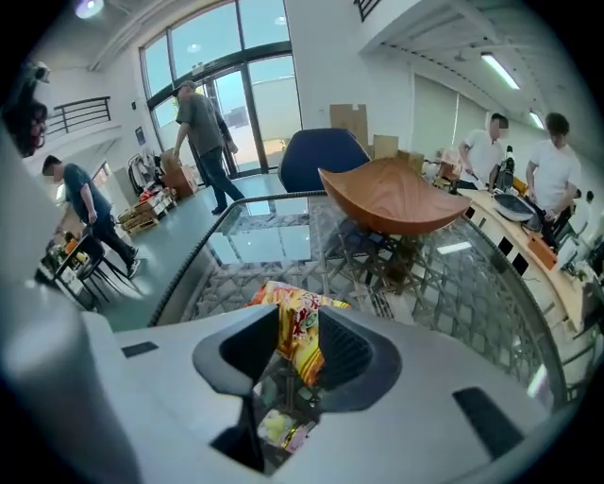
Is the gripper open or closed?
The gripper is partly open, with a gap between its jaws.
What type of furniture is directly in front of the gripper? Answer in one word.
Table
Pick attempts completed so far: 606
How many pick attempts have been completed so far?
606 pick attempts
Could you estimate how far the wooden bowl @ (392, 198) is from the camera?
11.2 in
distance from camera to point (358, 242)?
9.4 in
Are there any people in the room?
Yes, several people.
